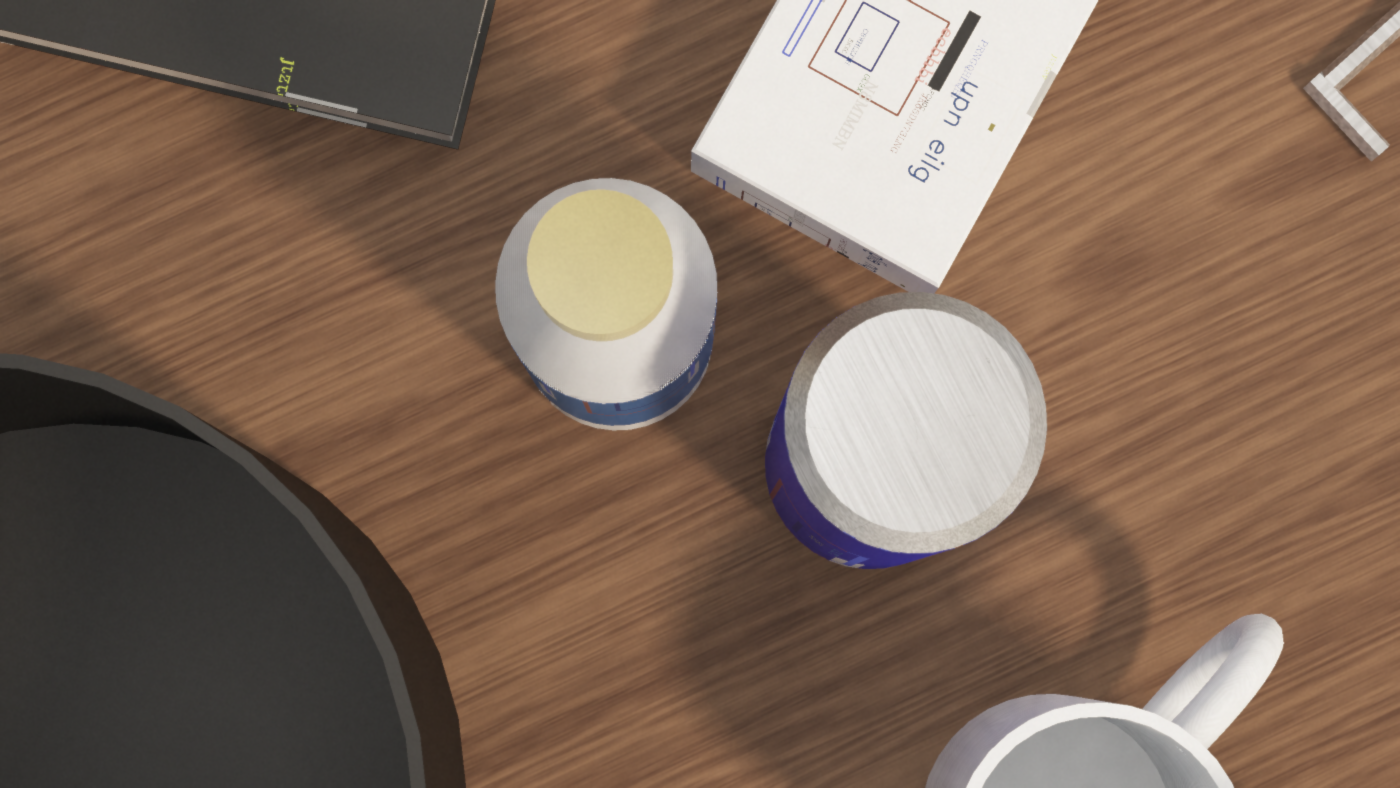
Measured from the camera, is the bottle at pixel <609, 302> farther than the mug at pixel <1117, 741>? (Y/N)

N

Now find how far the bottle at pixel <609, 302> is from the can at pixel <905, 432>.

I'd say 2.6 inches.

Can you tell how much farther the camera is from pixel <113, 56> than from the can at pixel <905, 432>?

Around 5.3 inches, I think.

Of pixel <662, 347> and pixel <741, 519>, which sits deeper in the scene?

Pixel <741, 519>, I'd say.

